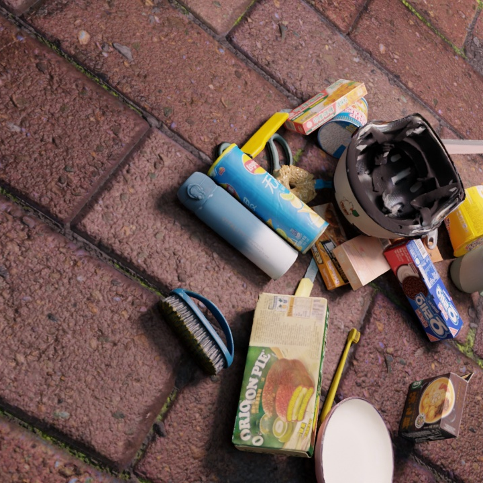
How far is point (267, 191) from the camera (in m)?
1.001
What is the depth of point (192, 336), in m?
0.903
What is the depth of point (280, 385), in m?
0.913
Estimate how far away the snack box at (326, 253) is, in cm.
112.9
